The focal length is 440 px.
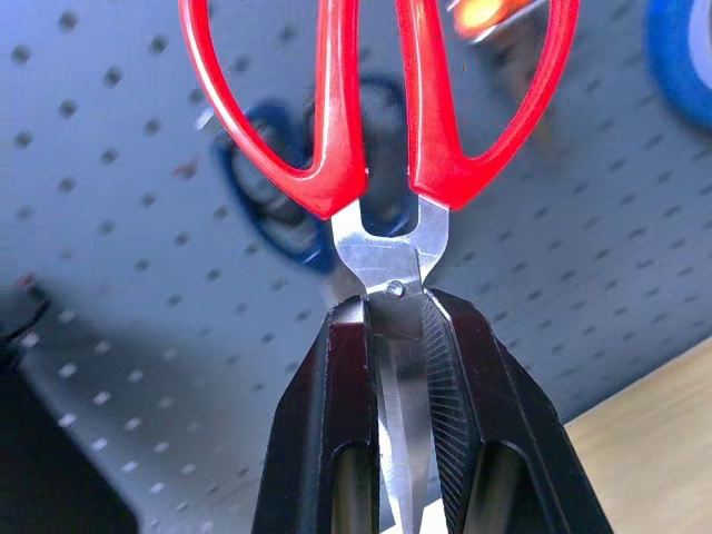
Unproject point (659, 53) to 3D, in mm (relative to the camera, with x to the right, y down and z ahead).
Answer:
(161, -114, 227)

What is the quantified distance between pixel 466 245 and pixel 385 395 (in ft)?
0.60

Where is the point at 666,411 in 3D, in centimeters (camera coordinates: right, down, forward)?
(21.3, 9.7, 29.4)

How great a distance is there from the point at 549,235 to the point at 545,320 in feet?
0.22

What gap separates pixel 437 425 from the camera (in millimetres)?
80

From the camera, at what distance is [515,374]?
71mm

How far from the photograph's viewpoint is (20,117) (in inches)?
7.95

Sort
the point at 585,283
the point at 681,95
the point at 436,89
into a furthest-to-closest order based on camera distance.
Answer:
the point at 585,283 > the point at 681,95 > the point at 436,89

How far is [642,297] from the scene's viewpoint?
312 mm

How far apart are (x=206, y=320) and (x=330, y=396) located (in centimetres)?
21.2

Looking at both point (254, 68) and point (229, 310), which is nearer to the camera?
point (254, 68)

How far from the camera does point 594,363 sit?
0.33 metres

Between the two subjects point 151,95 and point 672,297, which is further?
point 672,297

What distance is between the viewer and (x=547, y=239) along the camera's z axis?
0.27 meters

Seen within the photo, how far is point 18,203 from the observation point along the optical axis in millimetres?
218

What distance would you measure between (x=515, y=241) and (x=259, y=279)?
156 millimetres

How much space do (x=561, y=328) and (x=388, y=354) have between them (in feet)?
0.84

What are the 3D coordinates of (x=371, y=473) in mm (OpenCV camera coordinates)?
(2, 29, 62)

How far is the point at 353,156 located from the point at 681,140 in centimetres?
25.9

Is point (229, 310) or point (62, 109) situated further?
point (229, 310)

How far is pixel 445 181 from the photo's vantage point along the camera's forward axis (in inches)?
3.72

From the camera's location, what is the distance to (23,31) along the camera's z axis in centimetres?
18.8

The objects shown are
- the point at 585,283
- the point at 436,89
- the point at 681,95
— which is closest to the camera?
the point at 436,89
